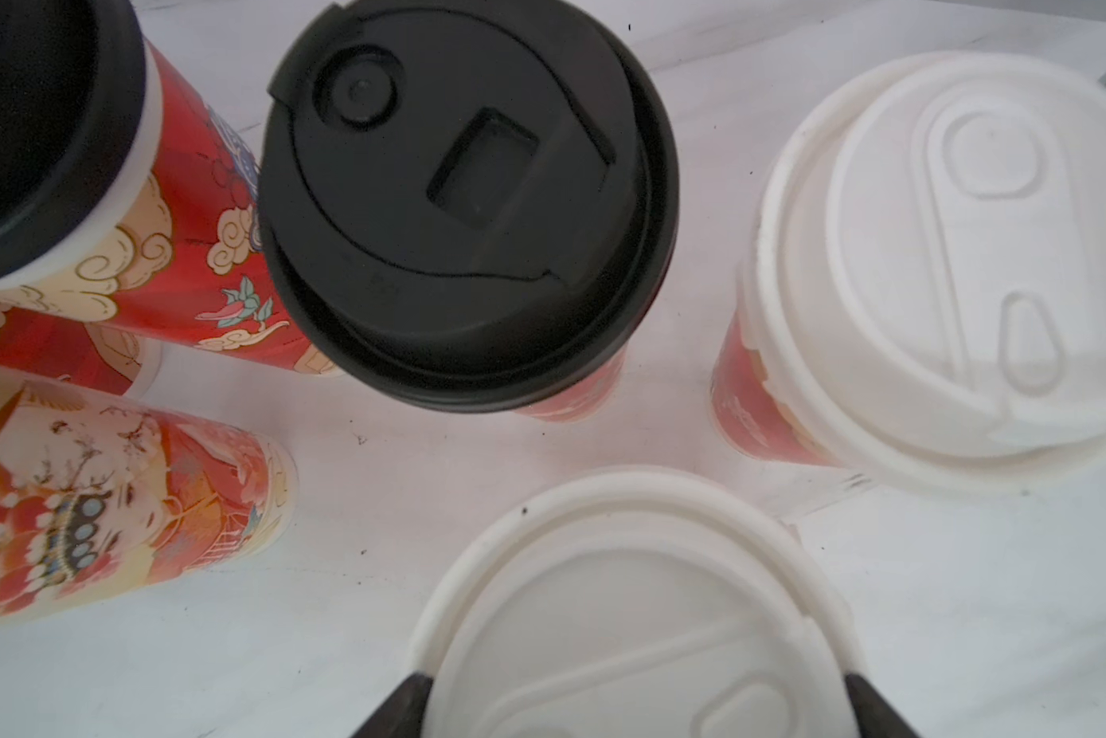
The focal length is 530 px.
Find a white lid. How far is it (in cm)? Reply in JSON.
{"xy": [635, 640], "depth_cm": 8.7}
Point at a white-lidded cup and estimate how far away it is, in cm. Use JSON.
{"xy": [970, 318], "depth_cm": 9.6}
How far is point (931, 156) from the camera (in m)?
0.100
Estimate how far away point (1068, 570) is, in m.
0.265
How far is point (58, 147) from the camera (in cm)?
11.5
